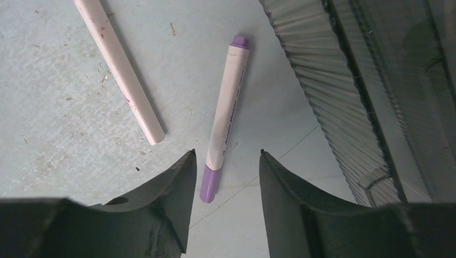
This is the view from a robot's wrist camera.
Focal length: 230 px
Which is the far one, the plain white marker at pixel <119, 69> or the purple-capped white marker at pixel <223, 128>?
A) the plain white marker
B) the purple-capped white marker

B) the purple-capped white marker

Along whichever side is longest, how long is the purple-capped white marker at pixel <223, 128>?
A) 13 centimetres
B) 9 centimetres
C) 6 centimetres
D) 4 centimetres

A) 13 centimetres

For the purple-capped white marker at pixel <223, 128>, is its width over 2.7 centimetres?
A) No
B) Yes

A) No

